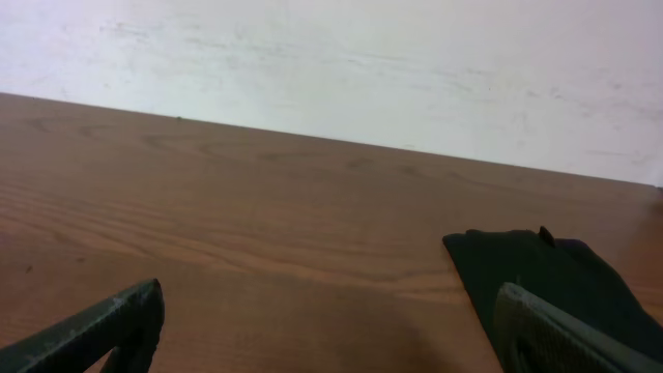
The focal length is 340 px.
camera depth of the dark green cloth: 14 inches
